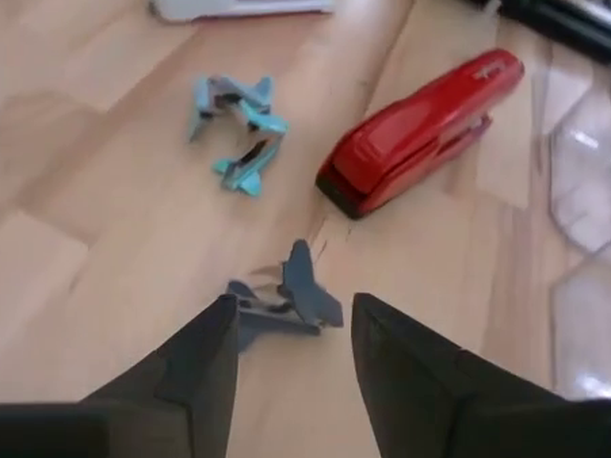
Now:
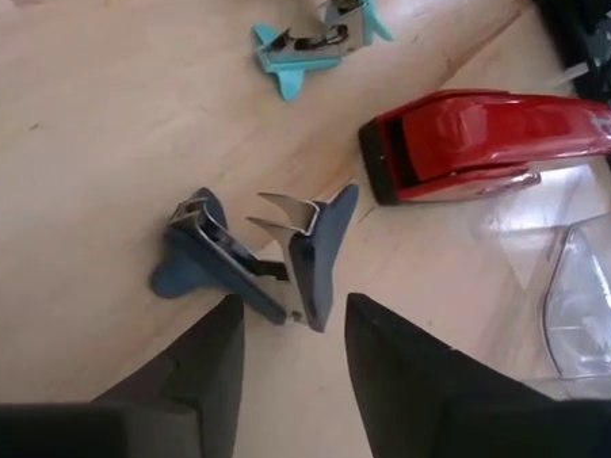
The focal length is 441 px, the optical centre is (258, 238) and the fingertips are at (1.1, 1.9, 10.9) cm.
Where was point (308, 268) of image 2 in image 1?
[294, 301]
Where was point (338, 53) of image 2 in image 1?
[272, 146]
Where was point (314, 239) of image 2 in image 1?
[287, 285]
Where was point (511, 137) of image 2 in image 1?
[415, 129]
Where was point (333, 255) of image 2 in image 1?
[312, 285]
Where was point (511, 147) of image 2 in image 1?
[419, 134]
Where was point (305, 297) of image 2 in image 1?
[306, 313]
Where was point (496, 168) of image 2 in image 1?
[415, 155]
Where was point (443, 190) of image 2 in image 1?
[389, 188]
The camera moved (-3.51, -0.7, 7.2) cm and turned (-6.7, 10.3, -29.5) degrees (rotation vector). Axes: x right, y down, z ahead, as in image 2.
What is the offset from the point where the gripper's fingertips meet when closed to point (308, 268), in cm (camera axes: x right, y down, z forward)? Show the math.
Match in image 1: (294, 301)
Lens distortion: small
With the camera's turn undone = (294, 301) rotated by (6.7, -10.3, 29.5) degrees = (195, 241)
Disparity in x = 195 - 308 = -113 px
Pixels from centre = 195 - 258 = -63 px
Depth = (focal length * move right - pixels from centre * move ahead) / disparity = (441 * (-3.51) - (-63) * 7.2) / (-113) = (-1547.91 - (-453.6)) / (-113) = -1094.31 / (-113) = 9.7 cm
Right of the camera = (x - centre x) * depth / focal length = (308 - 258) * 9.7 / 441 = 1.1 cm
Down from the camera = (y - centre y) * depth / focal length = (268 - 238) * 9.7 / 441 = 0.7 cm
From the fingertips = (right, down, depth) - fingertips = (1.1, 0.7, 9.7) - (1.1, 1.9, 10.9) = (0.0, -1.2, -1.2) cm
If I closed now, would that point be between the fingertips? maybe
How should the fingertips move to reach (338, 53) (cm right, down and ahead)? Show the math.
Match in image 1: (272, 146)
Lens distortion: small
With the camera's turn undone = (272, 146) rotated by (6.7, -10.3, 29.5) degrees = (253, 92)
Disparity in x = 253 - 338 = -85 px
Pixels from centre = 253 - 258 = -5 px
Depth = (focal length * move right - pixels from centre * move ahead) / disparity = (441 * (-3.51) - (-5) * 7.2) / (-85) = (-1547.91 - (-36)) / (-85) = -1511.91 / (-85) = 17.8 cm
Right of the camera = (x - centre x) * depth / focal length = (338 - 258) * 17.8 / 441 = 3.2 cm
Down from the camera = (y - centre y) * depth / focal length = (53 - 238) * 17.8 / 441 = -7.5 cm
From the fingertips = (right, down, depth) - fingertips = (3.2, -7.5, 17.8) - (1.1, 1.9, 10.9) = (2.1, -9.4, 6.9) cm
If I closed now, would that point be between the fingertips? no
